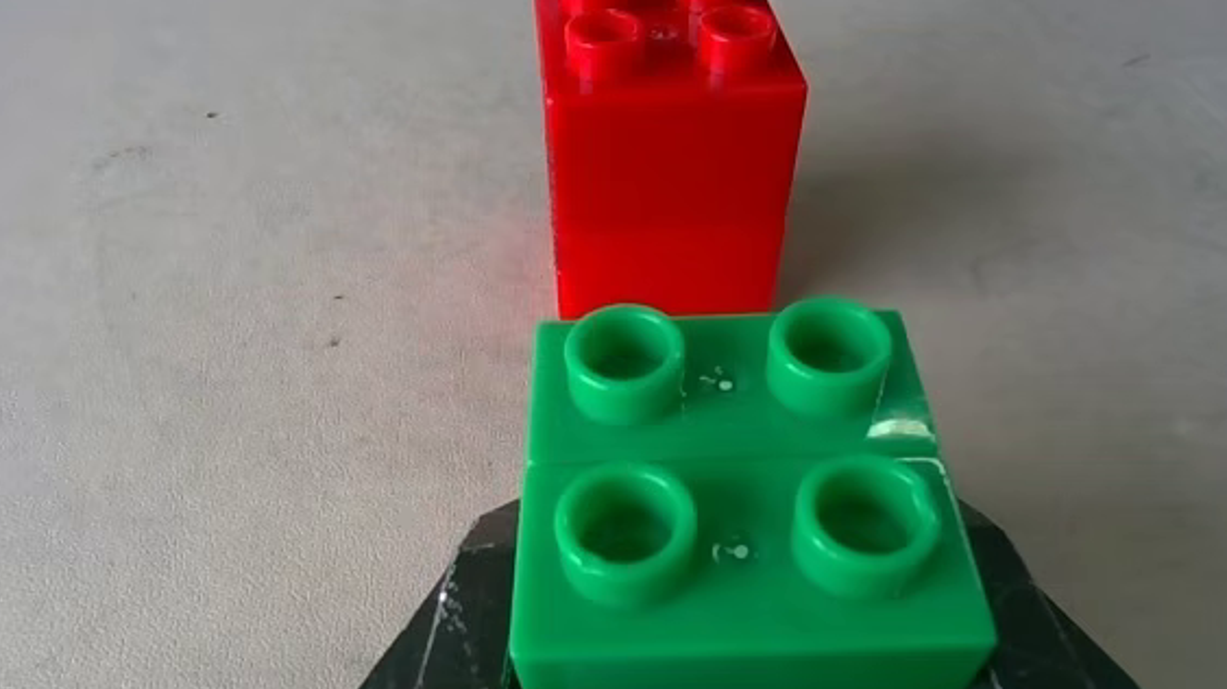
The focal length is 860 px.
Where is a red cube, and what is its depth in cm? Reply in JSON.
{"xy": [667, 134], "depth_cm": 10.7}
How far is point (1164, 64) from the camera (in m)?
0.185
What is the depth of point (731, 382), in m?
0.076
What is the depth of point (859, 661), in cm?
6.1
